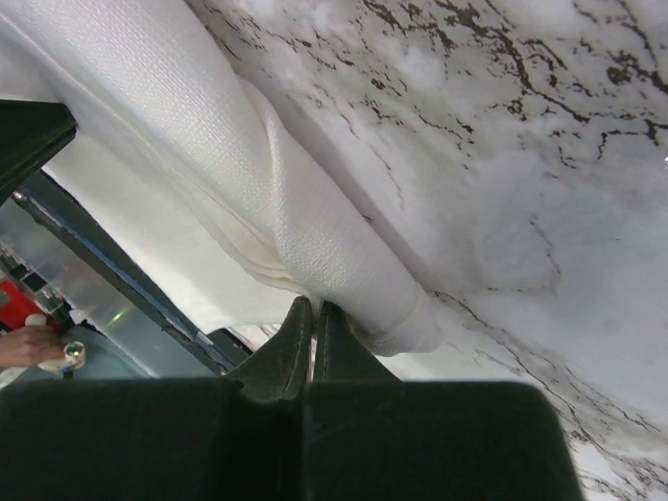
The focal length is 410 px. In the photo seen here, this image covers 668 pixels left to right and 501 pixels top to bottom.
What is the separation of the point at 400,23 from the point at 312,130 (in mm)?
39

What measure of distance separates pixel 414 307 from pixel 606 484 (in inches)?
4.23

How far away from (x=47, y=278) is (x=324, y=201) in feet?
2.48

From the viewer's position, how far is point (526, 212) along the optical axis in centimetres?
9.1

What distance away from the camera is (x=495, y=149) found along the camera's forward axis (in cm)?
8.5

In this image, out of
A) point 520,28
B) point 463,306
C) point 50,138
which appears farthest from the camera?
point 50,138

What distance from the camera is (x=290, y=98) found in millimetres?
108

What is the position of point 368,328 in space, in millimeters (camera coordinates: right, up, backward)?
(9, -22, -120)

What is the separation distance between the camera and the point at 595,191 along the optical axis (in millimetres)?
79

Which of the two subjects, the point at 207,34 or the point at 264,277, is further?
the point at 264,277

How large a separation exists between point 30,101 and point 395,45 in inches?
6.57

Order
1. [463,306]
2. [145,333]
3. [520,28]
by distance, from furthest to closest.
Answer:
[145,333]
[463,306]
[520,28]

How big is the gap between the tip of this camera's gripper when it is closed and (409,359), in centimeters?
4.7

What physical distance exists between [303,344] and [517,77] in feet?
0.24

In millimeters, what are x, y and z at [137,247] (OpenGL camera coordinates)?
(-100, 2, -203)

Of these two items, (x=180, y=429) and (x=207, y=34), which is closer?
(x=180, y=429)

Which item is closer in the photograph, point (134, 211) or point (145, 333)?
point (134, 211)

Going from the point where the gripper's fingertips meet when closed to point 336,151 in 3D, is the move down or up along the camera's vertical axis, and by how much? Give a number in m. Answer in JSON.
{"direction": "up", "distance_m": 0.047}

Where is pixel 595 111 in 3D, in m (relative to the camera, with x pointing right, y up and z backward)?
(0.045, 0.024, -0.070)

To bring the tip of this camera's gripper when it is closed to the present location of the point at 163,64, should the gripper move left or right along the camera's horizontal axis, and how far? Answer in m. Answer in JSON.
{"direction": "left", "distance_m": 0.037}

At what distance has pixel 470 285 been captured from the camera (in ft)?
0.39

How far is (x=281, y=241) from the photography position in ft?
0.35

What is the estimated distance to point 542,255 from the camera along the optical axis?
3.80 inches

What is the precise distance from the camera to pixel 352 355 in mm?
91

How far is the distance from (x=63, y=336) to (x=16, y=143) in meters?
0.90

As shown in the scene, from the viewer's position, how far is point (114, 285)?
0.40 meters

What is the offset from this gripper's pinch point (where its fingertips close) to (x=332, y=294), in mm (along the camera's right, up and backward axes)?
(5, 8, 35)
